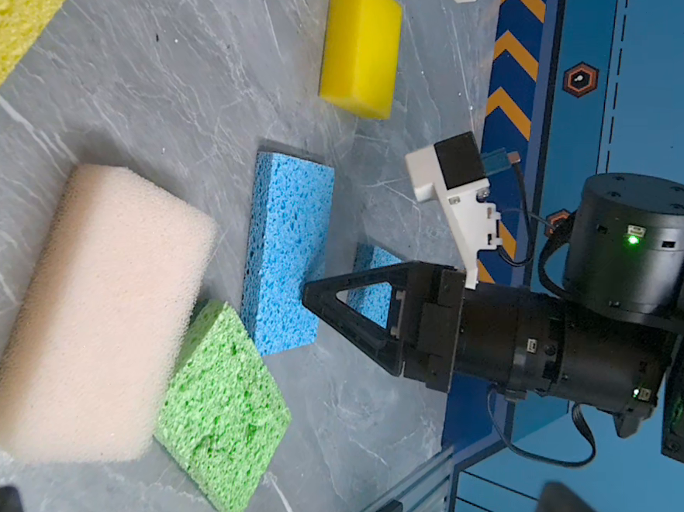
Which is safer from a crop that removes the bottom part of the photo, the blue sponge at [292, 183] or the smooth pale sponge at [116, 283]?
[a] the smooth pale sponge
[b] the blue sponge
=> [b] the blue sponge
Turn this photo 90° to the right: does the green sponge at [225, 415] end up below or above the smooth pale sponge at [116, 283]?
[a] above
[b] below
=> [b] below
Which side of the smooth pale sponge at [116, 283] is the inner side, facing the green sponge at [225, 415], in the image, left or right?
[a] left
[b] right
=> [b] right
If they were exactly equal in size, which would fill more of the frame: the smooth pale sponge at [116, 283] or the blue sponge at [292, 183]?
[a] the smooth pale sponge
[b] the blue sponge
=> [a] the smooth pale sponge
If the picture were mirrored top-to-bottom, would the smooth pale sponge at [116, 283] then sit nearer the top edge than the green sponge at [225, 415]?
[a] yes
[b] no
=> [b] no
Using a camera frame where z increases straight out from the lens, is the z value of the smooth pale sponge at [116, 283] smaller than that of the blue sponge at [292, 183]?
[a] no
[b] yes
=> [b] yes
